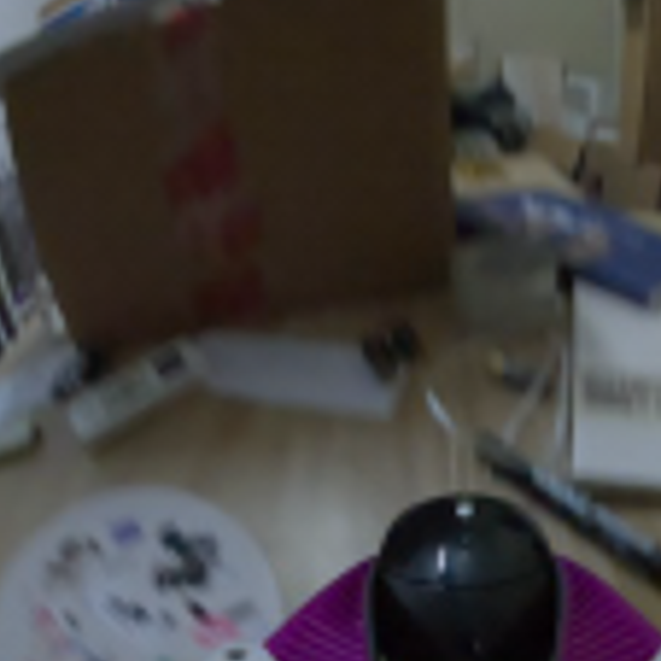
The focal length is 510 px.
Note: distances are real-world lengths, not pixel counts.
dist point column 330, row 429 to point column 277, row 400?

2.3 inches.

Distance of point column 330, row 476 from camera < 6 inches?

No.

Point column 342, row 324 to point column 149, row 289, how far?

7.7 inches.

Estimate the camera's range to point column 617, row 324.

14.7 inches.

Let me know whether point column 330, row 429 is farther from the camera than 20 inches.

No.

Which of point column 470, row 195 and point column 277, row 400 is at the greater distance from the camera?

Point column 470, row 195.

